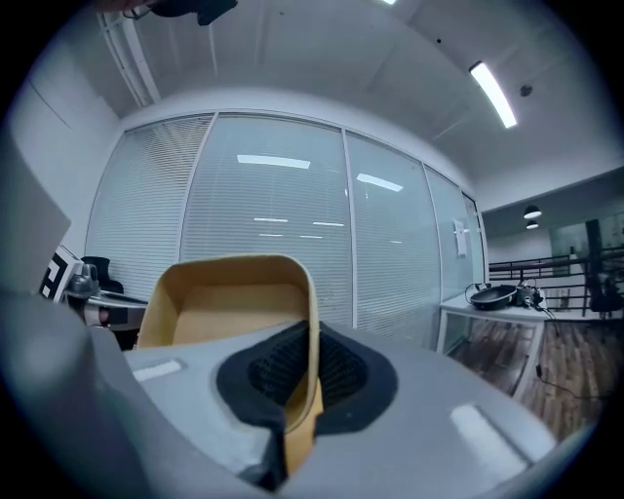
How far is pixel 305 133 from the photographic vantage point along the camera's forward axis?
3.391ft

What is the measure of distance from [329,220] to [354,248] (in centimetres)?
25.6

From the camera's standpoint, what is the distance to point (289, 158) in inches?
37.68

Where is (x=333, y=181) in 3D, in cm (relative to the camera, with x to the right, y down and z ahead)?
(15.3, -48.6, 102.5)

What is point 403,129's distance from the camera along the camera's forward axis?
4.903ft

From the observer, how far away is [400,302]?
3.462ft

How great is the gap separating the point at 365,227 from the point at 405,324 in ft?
2.918

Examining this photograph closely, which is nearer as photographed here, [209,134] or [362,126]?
[209,134]

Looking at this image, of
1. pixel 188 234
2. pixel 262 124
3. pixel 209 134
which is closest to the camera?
pixel 188 234

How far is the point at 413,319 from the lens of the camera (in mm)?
1082

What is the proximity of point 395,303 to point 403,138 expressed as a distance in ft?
6.326

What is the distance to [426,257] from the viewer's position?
1.214m

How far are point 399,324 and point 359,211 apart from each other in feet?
3.189

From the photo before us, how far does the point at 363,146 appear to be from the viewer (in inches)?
46.47

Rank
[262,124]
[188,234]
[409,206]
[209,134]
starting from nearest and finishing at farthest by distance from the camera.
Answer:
1. [188,234]
2. [209,134]
3. [262,124]
4. [409,206]

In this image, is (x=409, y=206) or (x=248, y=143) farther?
(x=409, y=206)

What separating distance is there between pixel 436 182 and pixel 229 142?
2.298 m

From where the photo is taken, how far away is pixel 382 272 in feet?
3.404

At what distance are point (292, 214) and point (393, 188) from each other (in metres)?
0.974

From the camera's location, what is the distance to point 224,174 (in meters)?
0.821

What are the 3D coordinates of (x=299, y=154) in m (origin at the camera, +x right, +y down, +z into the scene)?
(-0.098, -0.693, 0.985)

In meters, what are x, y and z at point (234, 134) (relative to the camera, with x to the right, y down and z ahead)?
(-0.591, -0.849, 0.870)

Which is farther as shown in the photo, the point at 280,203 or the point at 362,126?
the point at 362,126
